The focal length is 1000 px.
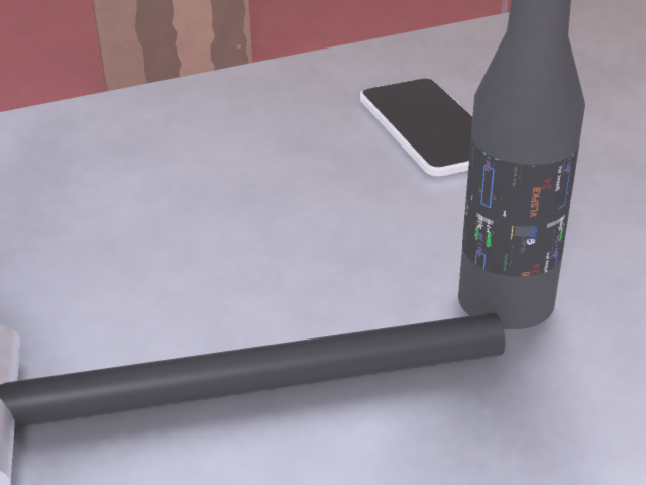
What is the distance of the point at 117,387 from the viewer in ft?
1.75

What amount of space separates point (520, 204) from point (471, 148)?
42 mm

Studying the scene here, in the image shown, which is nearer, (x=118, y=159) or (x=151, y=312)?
(x=151, y=312)

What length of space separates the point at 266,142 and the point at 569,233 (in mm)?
251

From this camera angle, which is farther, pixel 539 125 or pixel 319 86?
pixel 319 86

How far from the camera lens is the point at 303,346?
0.55 metres

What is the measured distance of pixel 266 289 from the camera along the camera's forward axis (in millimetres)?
638

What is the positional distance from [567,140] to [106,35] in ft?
6.87

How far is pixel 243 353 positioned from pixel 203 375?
2.6 centimetres

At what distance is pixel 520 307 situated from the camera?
59.2 centimetres

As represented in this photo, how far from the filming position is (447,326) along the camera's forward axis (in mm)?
565

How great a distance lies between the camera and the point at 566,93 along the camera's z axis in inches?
20.58

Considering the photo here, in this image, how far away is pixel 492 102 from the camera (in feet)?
1.74

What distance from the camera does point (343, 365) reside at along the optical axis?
55.2cm

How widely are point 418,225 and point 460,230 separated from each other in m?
0.03

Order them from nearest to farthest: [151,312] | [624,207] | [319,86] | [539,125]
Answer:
[539,125], [151,312], [624,207], [319,86]

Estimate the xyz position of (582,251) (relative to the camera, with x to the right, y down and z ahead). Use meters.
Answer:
(0.174, 0.006, 0.668)

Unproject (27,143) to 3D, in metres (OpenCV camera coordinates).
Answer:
(-0.236, -0.079, 0.798)

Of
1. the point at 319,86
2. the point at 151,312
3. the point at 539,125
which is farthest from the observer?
the point at 319,86

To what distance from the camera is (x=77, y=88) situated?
8.487ft

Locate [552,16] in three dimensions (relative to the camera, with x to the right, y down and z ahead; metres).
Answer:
(0.116, -0.114, 0.504)

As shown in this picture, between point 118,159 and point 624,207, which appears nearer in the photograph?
point 624,207

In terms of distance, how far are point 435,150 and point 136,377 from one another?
0.33 meters
